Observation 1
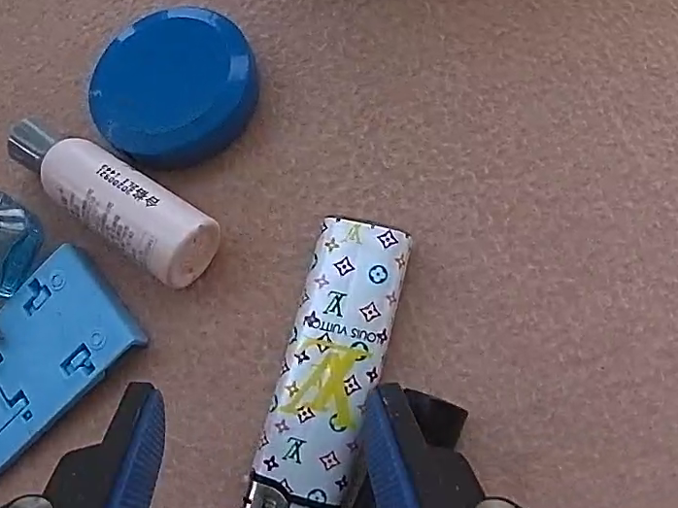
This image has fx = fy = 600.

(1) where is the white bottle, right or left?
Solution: Left.
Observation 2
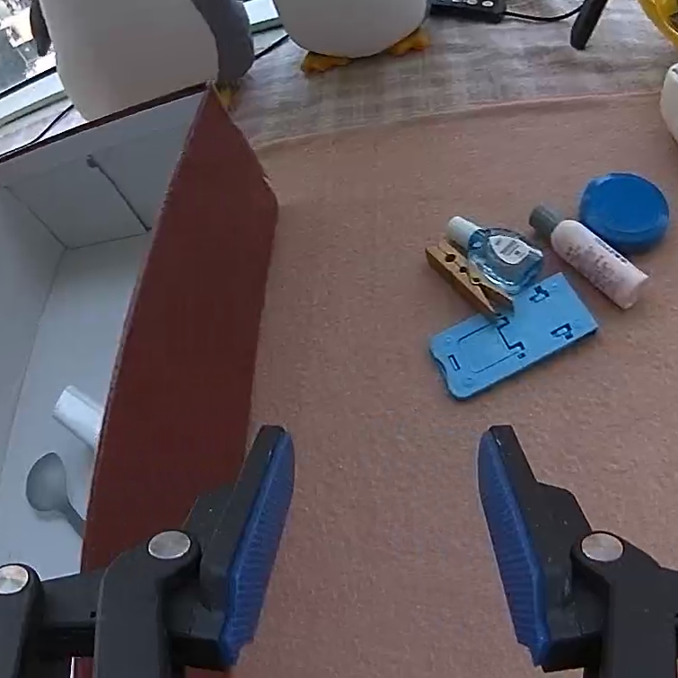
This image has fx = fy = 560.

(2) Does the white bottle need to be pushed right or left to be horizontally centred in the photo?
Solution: Left.
